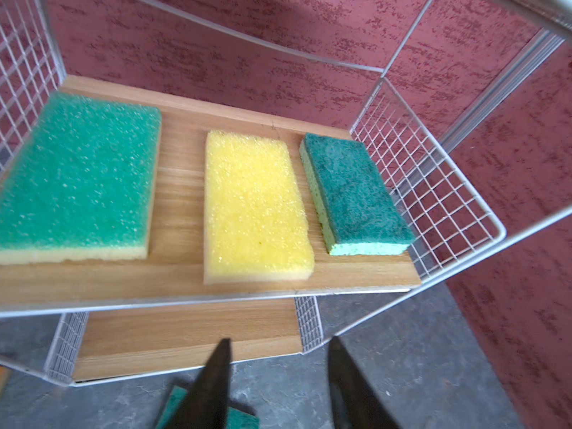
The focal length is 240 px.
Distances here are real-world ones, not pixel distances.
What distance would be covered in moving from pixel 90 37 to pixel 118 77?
0.054 metres

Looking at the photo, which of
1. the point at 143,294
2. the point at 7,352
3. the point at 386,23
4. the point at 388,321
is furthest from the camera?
the point at 388,321

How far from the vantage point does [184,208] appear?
0.172 meters

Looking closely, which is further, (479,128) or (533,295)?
(479,128)

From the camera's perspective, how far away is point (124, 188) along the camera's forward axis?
0.142 m

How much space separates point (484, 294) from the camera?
57.6 cm

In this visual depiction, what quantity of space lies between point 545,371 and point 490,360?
0.298 feet

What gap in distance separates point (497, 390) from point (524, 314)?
0.155 meters

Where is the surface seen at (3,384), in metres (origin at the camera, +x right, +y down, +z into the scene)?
(-0.307, 0.173, 0.254)

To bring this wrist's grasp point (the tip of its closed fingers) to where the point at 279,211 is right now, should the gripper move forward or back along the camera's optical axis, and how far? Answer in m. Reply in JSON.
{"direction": "forward", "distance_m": 0.082}

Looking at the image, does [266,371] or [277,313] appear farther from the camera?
[277,313]

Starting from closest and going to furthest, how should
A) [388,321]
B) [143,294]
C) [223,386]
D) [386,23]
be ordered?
1. [223,386]
2. [143,294]
3. [386,23]
4. [388,321]

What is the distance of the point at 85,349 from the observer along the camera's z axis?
0.930 ft

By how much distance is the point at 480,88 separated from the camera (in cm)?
55.8

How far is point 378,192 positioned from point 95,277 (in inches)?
8.36

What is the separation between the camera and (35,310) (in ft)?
0.365

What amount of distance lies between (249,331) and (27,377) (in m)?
0.257

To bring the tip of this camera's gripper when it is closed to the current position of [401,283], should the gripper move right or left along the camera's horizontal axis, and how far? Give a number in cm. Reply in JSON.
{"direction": "right", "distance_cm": 9.5}

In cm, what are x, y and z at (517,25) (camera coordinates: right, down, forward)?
(43.1, -33.0, 46.0)

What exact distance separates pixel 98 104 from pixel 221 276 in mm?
151

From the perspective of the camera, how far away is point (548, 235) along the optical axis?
485mm

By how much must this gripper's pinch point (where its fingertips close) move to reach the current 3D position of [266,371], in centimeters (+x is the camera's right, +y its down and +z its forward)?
(-2.5, 16.3, 25.8)

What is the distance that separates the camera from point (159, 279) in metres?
0.138

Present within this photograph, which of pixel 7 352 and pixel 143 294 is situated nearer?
pixel 143 294

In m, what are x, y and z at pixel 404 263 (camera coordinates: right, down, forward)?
(0.101, 0.039, 0.210)

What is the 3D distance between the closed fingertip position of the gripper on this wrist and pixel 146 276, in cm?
8.9

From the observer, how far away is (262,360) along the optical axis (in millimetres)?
358
